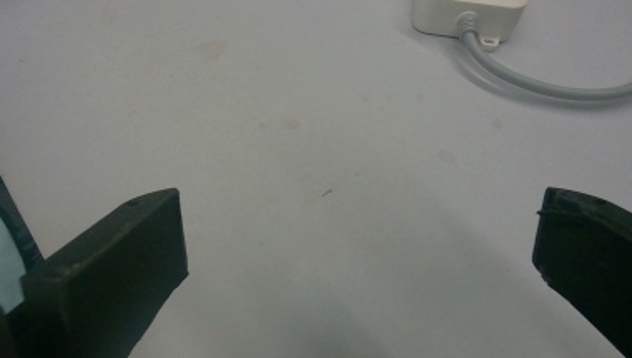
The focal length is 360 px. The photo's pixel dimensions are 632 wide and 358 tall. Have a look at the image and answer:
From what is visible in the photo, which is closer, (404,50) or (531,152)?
(531,152)

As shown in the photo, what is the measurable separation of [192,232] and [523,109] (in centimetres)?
20.5

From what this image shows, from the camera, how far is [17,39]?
257 mm

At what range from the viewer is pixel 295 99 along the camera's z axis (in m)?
0.224

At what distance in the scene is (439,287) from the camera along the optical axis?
6.38 inches

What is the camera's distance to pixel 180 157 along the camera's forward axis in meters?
0.202

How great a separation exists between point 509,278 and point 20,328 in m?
0.173

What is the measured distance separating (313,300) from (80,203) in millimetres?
128

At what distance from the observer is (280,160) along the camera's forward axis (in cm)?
20.0

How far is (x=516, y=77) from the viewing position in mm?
215

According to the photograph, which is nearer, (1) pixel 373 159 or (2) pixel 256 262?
(2) pixel 256 262

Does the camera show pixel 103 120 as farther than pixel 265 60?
No

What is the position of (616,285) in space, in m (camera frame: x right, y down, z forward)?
(0.059, 0.021, 0.069)

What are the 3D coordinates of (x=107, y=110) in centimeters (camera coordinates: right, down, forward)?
(-12.6, -4.1, 22.0)

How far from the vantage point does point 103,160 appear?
0.201m

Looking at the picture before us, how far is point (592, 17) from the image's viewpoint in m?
0.268

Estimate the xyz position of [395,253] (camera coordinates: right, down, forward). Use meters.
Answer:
(0.038, 0.035, 0.170)

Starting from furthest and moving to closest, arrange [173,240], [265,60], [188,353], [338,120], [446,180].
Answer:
[265,60]
[338,120]
[446,180]
[188,353]
[173,240]

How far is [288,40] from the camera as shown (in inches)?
10.01

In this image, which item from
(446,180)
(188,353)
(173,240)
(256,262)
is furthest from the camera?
(446,180)

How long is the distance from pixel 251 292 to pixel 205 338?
0.026 meters

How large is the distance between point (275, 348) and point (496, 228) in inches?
4.68

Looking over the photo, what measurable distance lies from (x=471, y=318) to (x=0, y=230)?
0.222 meters
